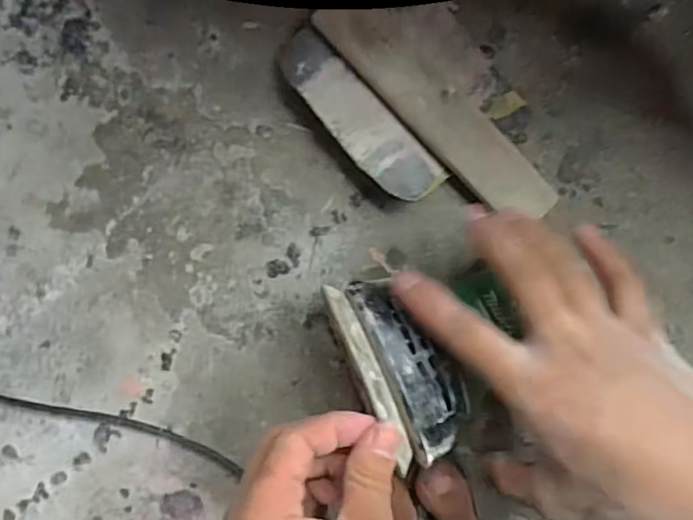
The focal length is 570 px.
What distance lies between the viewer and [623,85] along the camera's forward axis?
38.2 centimetres

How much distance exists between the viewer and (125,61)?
1.337ft

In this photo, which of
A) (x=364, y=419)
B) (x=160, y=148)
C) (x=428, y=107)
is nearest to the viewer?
(x=364, y=419)

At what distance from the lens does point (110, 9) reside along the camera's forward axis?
404 mm

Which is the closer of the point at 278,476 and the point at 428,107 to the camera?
the point at 278,476

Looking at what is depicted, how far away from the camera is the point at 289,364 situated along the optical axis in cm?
41.5

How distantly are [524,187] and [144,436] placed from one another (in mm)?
328

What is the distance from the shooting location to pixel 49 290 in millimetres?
425

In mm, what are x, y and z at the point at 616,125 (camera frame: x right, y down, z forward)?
(182, -91, 384)

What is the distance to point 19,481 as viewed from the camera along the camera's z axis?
0.438 meters

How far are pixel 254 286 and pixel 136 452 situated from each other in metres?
0.157

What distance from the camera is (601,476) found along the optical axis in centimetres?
24.0

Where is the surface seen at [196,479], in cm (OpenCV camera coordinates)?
(-11.3, 16.4, 42.5)

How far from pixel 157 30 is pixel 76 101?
0.079 meters

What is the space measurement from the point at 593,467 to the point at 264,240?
0.254 meters

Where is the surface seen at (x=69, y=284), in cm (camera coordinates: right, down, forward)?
(-20.7, 1.8, 42.3)

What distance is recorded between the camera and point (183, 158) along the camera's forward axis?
0.407 meters

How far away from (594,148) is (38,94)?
0.397 metres

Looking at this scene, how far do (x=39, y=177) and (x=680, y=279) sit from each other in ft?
1.512

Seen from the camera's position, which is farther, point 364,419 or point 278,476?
point 364,419

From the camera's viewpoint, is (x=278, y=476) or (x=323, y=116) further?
(x=323, y=116)

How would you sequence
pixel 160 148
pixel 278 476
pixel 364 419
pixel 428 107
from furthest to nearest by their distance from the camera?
pixel 160 148 → pixel 428 107 → pixel 364 419 → pixel 278 476

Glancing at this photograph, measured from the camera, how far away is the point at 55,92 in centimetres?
41.2
